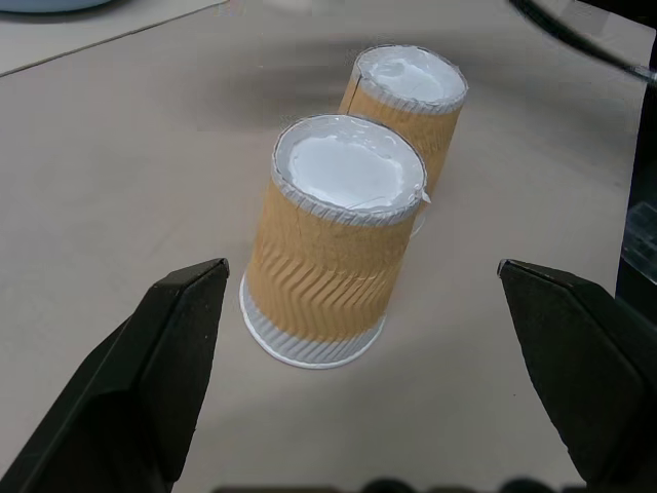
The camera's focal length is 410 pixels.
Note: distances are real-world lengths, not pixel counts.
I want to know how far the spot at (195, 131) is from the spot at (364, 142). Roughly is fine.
The distance separating the spot at (195, 131) and the spot at (364, 142) is roughly 0.16 m.
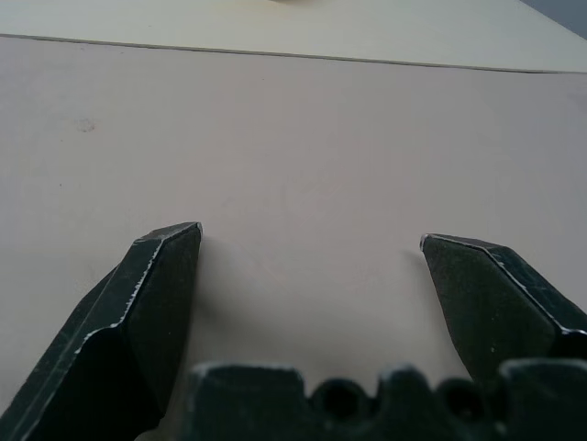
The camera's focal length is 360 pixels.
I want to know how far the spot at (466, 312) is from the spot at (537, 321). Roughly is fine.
The distance separating the spot at (466, 312) and the spot at (537, 321) is roughly 0.02 m.
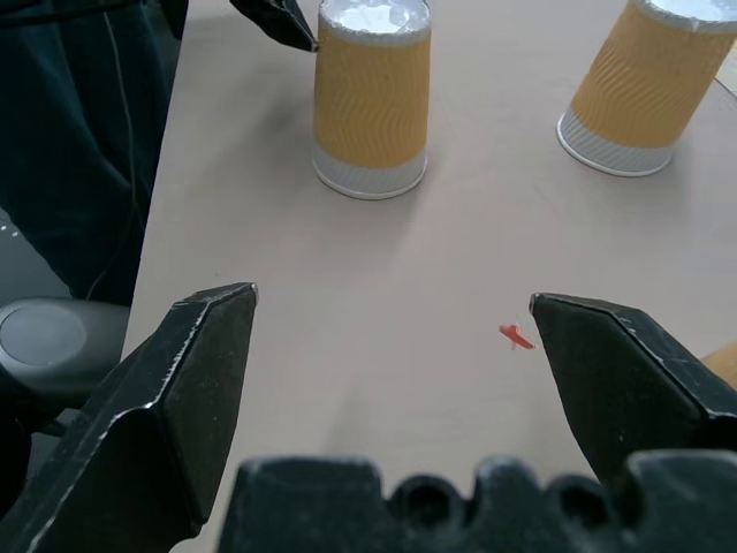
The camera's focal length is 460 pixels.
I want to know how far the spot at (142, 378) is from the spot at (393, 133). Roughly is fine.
The distance separating the spot at (142, 378) and the spot at (393, 133) is roughly 0.20 m.
